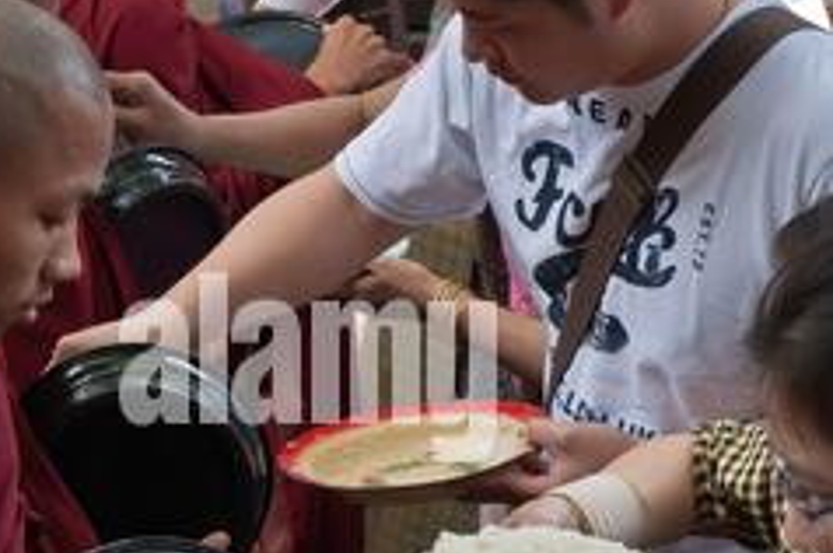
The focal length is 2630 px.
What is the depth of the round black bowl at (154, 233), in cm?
341.8
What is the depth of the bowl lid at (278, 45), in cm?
445.3
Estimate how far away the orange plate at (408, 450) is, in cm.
304.9
